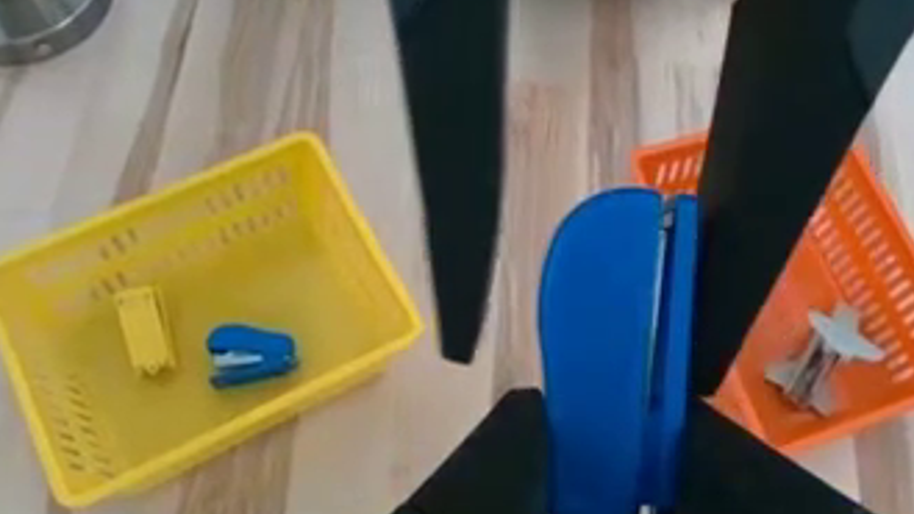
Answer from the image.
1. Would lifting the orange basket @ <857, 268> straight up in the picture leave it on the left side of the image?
no
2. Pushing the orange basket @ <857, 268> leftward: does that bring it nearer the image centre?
yes
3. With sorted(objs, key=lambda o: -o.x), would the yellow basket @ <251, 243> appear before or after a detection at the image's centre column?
after
